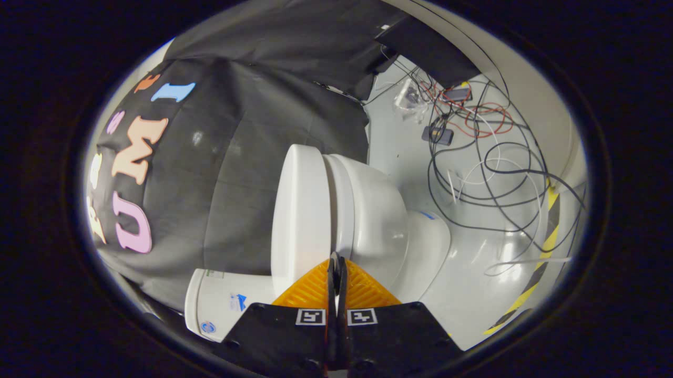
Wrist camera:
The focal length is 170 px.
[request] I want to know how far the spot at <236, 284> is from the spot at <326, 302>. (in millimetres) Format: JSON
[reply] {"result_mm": 464}
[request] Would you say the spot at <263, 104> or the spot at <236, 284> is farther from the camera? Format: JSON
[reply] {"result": "spot at <263, 104>"}
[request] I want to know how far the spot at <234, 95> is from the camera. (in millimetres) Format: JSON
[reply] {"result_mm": 598}
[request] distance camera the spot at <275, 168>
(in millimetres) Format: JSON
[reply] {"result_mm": 672}
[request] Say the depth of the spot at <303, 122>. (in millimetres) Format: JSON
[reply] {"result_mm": 738}
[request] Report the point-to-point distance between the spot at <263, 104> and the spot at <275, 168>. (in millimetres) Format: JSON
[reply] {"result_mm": 395}
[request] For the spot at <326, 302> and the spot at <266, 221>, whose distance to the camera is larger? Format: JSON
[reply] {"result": "spot at <266, 221>"}
